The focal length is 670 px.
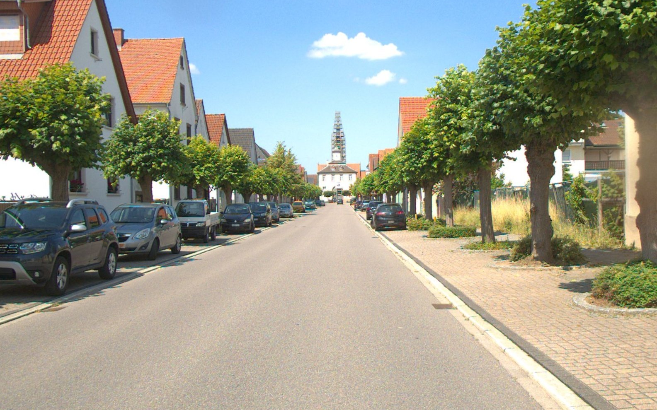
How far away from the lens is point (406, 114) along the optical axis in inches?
2972

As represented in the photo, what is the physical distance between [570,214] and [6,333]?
19.3 meters

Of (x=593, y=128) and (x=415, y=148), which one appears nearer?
(x=593, y=128)

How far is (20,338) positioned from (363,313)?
4.44 metres

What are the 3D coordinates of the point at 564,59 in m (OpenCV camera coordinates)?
(3.10, -1.82, 8.66)

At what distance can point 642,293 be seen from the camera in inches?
332

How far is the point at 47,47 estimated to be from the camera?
26443 mm

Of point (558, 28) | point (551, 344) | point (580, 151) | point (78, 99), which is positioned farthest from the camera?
point (580, 151)

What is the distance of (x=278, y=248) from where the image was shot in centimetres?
2338

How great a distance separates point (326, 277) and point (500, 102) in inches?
199

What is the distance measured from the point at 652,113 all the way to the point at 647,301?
2312 millimetres

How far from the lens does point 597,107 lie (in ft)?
31.2

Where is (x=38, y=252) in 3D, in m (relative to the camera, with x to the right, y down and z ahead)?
(-5.00, 0.79, 11.80)

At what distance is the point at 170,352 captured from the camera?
23.4 ft

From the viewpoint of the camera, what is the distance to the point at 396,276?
14.0m

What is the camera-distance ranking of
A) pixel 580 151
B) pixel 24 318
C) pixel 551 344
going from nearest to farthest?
pixel 551 344 < pixel 24 318 < pixel 580 151

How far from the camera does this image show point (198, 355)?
696cm

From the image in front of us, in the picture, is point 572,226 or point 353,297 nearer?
point 353,297

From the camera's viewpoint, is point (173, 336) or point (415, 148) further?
point (415, 148)

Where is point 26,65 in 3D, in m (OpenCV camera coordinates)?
(-11.21, -4.96, 25.37)

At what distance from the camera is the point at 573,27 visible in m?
7.71

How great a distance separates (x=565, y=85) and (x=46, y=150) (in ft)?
40.2

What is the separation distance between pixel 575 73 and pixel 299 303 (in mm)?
5053
